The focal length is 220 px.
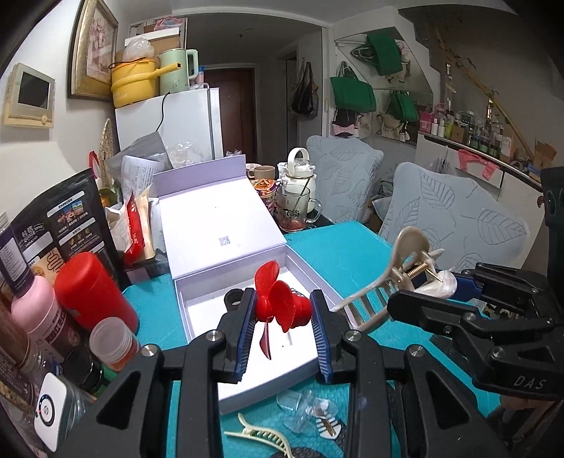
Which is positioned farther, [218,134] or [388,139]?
[388,139]

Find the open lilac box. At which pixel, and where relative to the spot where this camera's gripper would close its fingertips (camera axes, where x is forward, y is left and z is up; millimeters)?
(197,282), offset (223, 144, -41)

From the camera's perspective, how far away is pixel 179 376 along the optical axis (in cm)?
6.5

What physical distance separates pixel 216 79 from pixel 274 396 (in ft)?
13.248

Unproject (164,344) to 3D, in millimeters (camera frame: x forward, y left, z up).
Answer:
(282, 188, -169)

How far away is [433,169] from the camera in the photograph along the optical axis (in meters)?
1.249

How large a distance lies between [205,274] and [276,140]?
3250mm

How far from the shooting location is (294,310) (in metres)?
0.098

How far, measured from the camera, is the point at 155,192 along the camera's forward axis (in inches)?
17.47

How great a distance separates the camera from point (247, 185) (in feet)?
1.630

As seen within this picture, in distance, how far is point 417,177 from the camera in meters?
0.514

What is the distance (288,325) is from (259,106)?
13.037 ft

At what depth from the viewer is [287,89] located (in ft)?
8.367

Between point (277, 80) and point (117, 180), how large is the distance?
312.1 centimetres

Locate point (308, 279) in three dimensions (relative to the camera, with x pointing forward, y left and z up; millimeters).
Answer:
(372, -49, -71)

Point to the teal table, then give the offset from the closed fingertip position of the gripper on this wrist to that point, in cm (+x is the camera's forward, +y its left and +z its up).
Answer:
[338, 254], offset (33.8, -12.9, 0.1)

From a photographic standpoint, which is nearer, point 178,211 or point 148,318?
point 148,318

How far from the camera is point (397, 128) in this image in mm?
1963

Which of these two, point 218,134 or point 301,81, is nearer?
point 218,134
